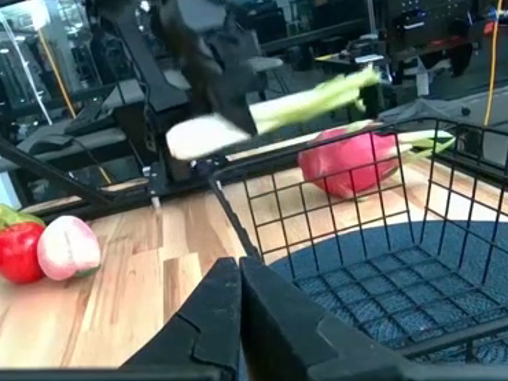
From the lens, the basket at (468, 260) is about 40.1 centimeters away.
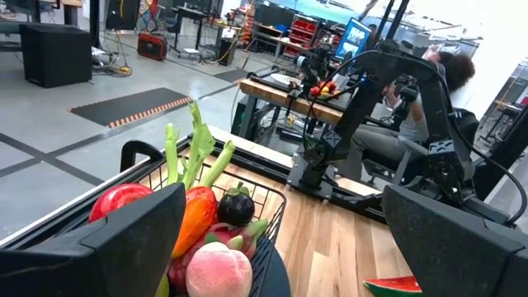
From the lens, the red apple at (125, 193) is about 30.4 centimeters away.
